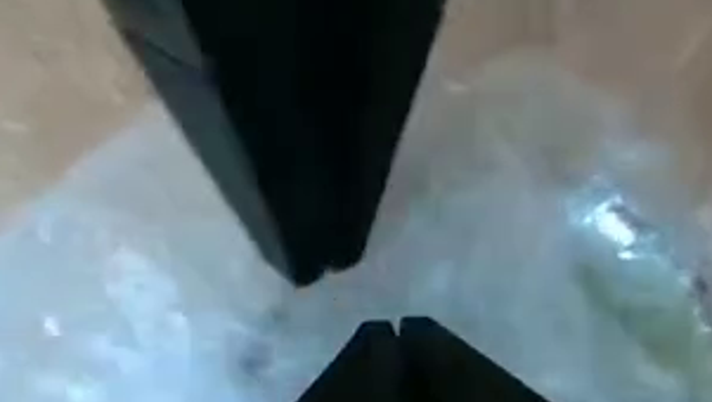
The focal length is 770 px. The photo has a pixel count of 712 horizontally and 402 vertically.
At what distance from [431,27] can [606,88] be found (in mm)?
168

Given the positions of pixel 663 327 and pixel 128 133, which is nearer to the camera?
pixel 128 133

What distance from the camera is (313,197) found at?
8.2 cm

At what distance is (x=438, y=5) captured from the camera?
0.255 ft

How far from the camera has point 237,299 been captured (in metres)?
0.21

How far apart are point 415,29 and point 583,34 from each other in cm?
16.6

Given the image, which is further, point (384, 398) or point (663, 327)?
point (663, 327)

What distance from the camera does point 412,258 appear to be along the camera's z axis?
21.9 centimetres

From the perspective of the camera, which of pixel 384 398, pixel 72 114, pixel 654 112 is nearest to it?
pixel 384 398

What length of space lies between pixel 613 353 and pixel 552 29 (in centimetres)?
9.8

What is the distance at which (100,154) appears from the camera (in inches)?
7.78

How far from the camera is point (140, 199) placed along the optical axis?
7.88 inches

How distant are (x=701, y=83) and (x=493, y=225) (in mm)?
80

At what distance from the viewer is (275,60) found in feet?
0.23

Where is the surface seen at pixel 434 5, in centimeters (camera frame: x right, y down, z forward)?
(0.8, -1.9, 7.7)

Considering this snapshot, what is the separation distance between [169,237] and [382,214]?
0.06 meters

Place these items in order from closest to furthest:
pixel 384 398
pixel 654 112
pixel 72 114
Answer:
pixel 384 398 → pixel 72 114 → pixel 654 112

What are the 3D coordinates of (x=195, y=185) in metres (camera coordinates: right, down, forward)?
(-0.043, -0.004, 0.204)

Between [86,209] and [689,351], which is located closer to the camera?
[86,209]

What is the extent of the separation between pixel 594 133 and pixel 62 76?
151 mm

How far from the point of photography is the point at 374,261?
0.22 metres

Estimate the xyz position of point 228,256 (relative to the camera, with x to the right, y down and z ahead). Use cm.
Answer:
(-3.4, 1.5, 20.6)

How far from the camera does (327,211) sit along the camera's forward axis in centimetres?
8.4
